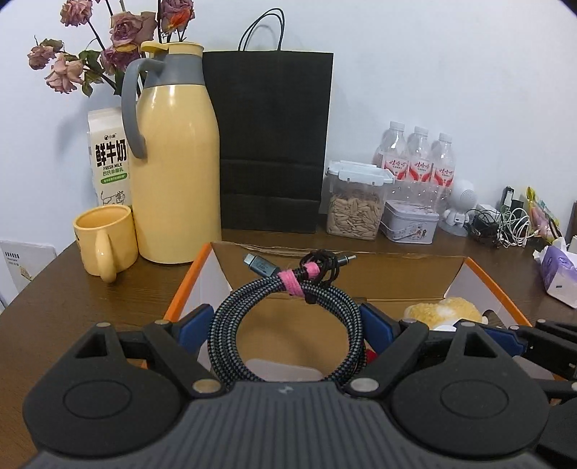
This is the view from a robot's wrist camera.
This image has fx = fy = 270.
Tell me the distance from the viewpoint to the surface at (133, 84). approximately 22.8 cm
30 cm: is the surface at (214, 209) farther than that from the camera? yes
How far from the camera would you say the surface at (247, 36) is? approximately 43.4 cm
